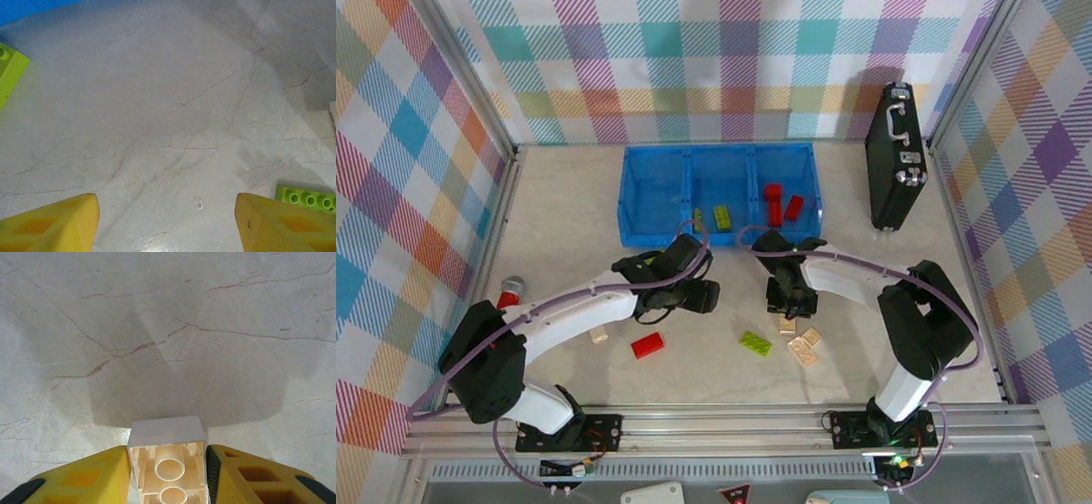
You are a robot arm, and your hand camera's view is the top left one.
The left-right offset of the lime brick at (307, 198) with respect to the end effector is five inches right.
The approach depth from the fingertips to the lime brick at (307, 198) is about three inches.
